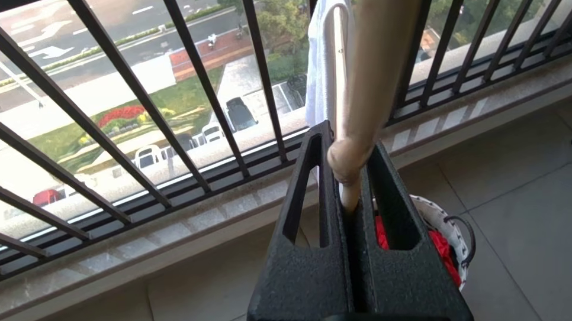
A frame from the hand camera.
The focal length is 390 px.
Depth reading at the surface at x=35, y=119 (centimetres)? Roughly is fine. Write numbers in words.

Eighty-three centimetres.

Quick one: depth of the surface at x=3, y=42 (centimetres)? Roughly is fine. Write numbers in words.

Sixty-four centimetres.

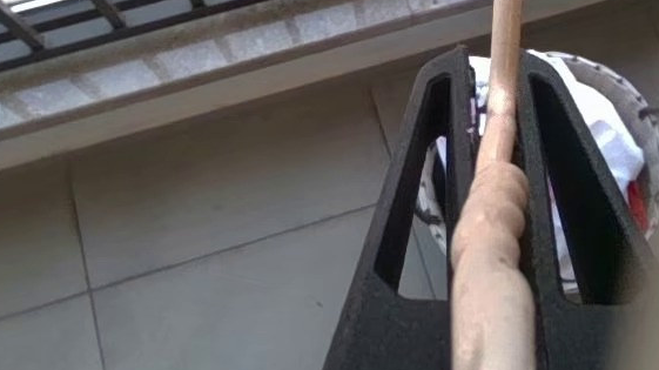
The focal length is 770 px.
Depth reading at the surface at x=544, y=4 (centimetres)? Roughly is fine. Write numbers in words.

One hundred thirty-seven centimetres.

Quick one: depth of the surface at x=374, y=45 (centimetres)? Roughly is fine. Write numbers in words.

One hundred thirty-seven centimetres.

